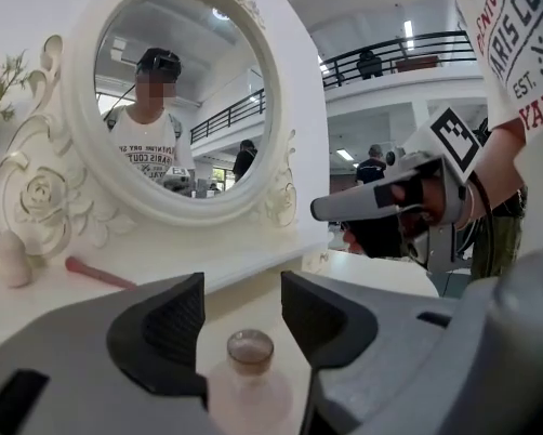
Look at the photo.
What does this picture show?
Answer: A gripper's jaws reach toward a small bottle with a rounded cap on a white vanity table with an ornate mirror, while a person holds another gripper device at the right.
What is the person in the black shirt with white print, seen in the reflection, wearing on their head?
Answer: The shirt is white with dark print; they wear a dark cap.
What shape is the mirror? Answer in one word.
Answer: Oval
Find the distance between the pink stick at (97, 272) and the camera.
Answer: 0.127 metres
